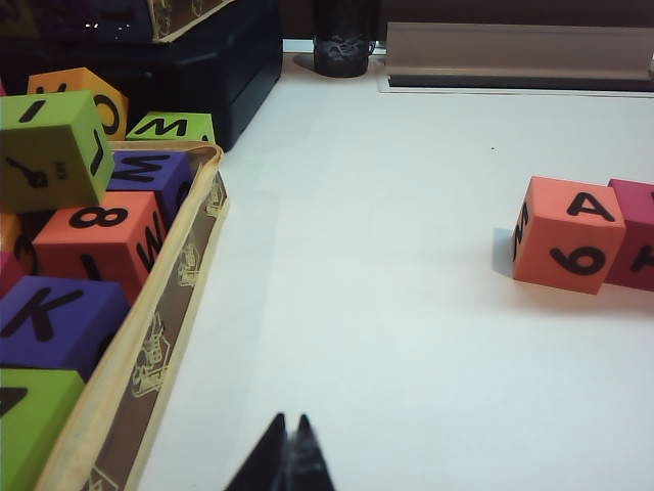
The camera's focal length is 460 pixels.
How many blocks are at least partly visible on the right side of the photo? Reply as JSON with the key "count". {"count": 2}
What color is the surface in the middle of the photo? White
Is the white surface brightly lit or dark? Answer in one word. Bright
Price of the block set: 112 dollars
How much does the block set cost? 112 dollars
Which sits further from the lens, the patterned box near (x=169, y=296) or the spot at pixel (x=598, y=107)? the spot at pixel (x=598, y=107)
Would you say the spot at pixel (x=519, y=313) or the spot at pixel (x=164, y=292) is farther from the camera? the spot at pixel (x=519, y=313)
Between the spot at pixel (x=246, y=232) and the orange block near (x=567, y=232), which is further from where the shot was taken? the spot at pixel (x=246, y=232)
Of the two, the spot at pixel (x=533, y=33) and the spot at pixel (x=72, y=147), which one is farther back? the spot at pixel (x=533, y=33)
